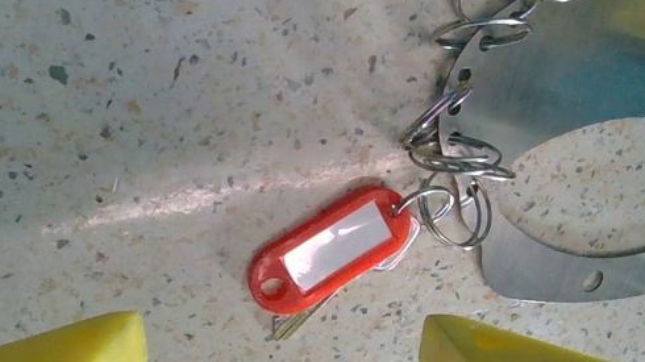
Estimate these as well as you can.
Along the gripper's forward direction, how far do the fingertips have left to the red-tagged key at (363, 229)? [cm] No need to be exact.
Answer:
5
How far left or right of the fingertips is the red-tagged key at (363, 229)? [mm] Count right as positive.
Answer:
22
